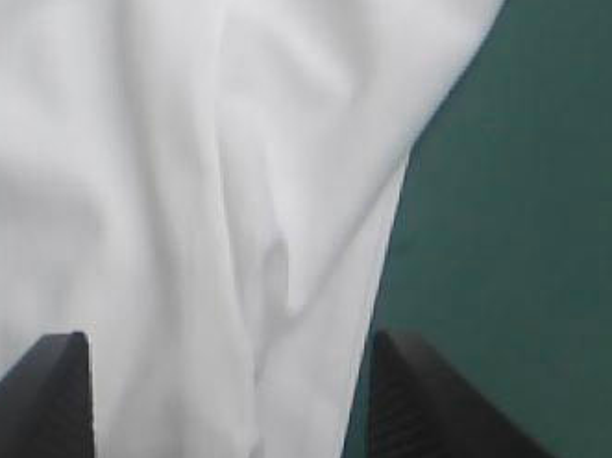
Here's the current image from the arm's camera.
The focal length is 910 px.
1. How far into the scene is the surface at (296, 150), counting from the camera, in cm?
Its depth is about 25.4 cm.
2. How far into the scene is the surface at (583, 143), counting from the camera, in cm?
Its depth is about 25.9 cm.
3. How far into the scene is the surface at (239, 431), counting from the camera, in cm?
Its depth is about 24.1 cm.
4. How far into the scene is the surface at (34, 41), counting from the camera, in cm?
Its depth is about 26.0 cm.
